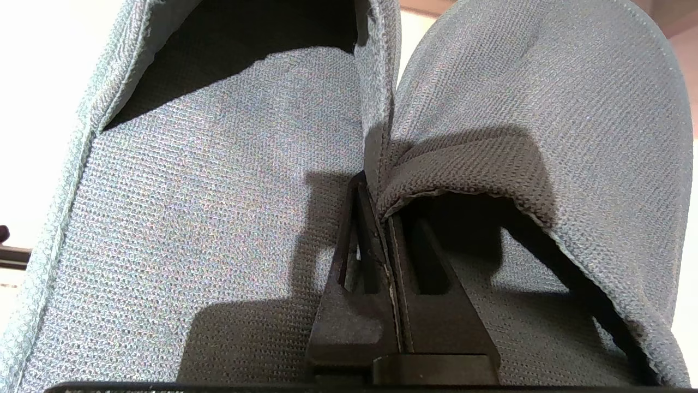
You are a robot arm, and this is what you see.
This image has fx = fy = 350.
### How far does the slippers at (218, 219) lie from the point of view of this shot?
9.7 centimetres

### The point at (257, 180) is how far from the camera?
10.5 centimetres

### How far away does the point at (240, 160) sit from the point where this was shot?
10.5 centimetres

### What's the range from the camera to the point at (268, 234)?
9.9 centimetres

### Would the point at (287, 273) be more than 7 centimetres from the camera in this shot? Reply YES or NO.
YES

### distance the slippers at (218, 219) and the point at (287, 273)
2.4 centimetres

